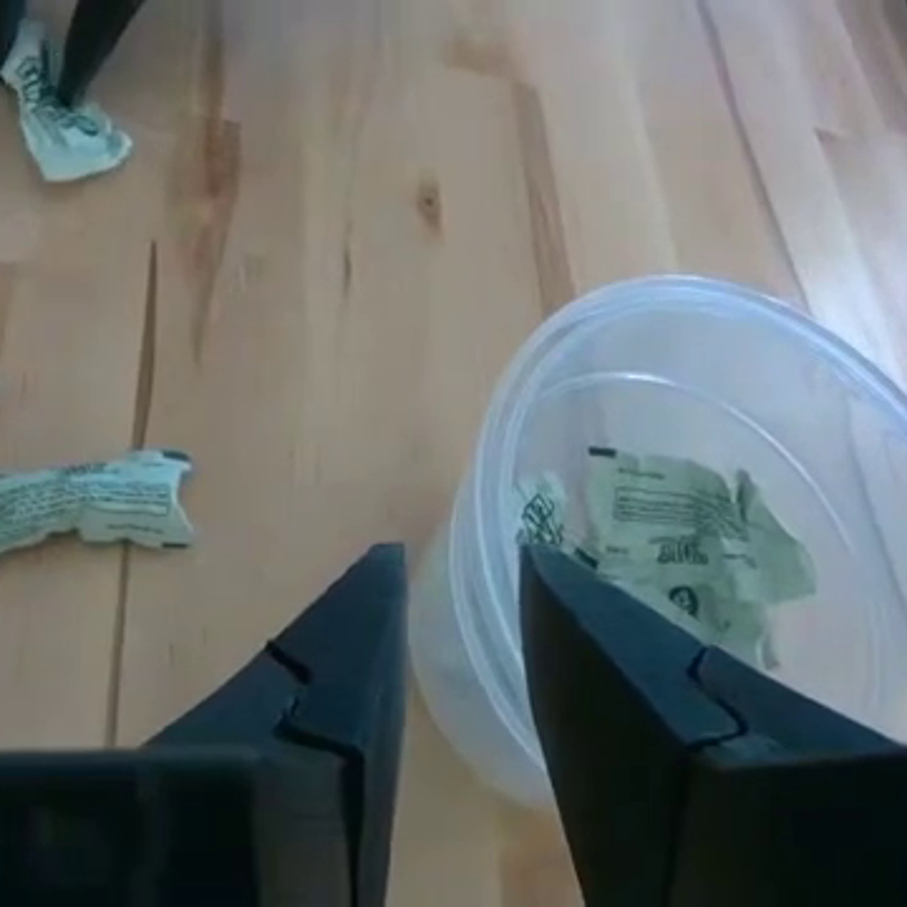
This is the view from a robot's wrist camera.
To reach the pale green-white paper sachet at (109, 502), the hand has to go left.
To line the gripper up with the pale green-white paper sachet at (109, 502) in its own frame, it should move 7.6 centimetres left and 2.0 centimetres down.
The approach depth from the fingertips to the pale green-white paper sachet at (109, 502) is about 7.1 centimetres.
